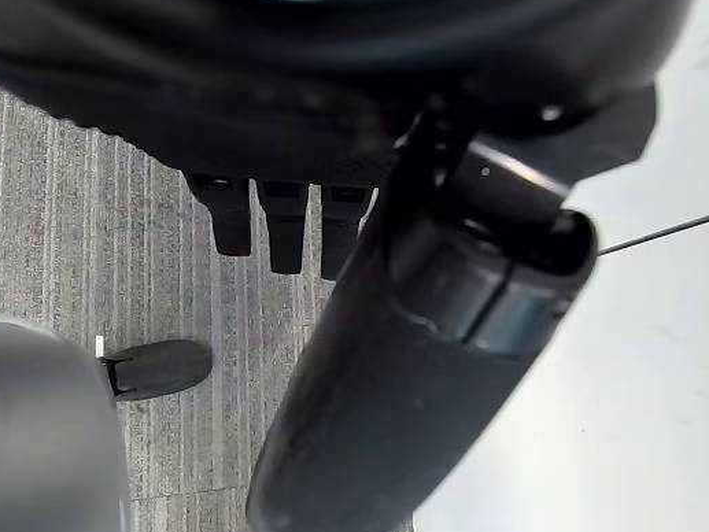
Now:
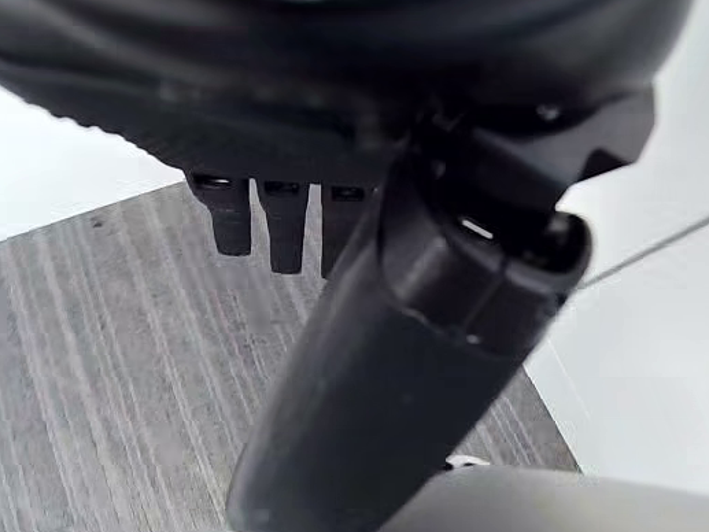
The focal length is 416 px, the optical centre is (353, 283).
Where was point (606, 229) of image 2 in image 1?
hidden
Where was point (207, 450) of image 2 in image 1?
[56, 309]
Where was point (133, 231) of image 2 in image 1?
hidden
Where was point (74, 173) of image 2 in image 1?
out of view
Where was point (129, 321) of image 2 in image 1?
[24, 148]
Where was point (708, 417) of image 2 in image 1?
[511, 444]
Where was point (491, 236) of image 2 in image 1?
on the gripper
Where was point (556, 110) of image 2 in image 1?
on the gripper
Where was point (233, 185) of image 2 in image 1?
on the gripper
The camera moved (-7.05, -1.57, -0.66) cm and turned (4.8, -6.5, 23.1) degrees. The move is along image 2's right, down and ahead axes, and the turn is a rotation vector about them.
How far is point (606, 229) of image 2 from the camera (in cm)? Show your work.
Same point in image 1: hidden, so can't triangulate
Estimated depth ~ 39.7 cm
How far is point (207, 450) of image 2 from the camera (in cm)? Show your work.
Same point in image 1: (56, 309)
Lens distortion: small
With the camera's turn undone = (56, 309) rotated by (-4.8, 6.5, -23.1) degrees = (154, 441)
Parallax in x = 154 - 207 = -53 px
Pixels from centre = 154 - 353 = -199 px
Depth = (focal length * move right - pixels from centre * move ahead) / parallax = (416 * (-7.05) - (-199) * (-0.66)) / (-53) = (-2932.8 - 131.34) / (-53) = -3064.14 / (-53) = 57.8 cm
